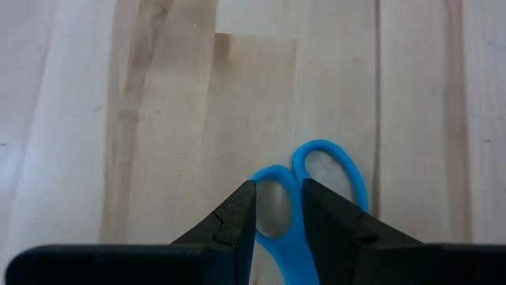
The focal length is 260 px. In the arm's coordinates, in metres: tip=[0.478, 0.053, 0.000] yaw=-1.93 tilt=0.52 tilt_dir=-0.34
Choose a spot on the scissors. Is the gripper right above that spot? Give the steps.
Scissors: pixel (278, 236)
Going straight down, the gripper lands at: (277, 190)
Offset right in the image: about 0.001 m
Offset up in the image: about -0.020 m
Image right, in the arm's axes = (cos(yaw), sin(yaw)) = (cos(-1.93), sin(-1.93)) = (-0.352, -0.936)
Image up, in the arm's axes = (-sin(yaw), cos(yaw)) = (0.936, -0.352)
Move = offset right * image right + offset up * image up = 0.001 * (-0.352, -0.936) + (-0.020) * (0.936, -0.352) = (-0.019, 0.006) m
Target = tip + move = (0.478, 0.053) + (-0.019, 0.006) = (0.459, 0.059) m
Length of the move = sqrt((-0.019)^2 + 0.006^2) = 0.01992 m
Lined up (within 0.02 m)? 0.01992 < 0.02, so yes
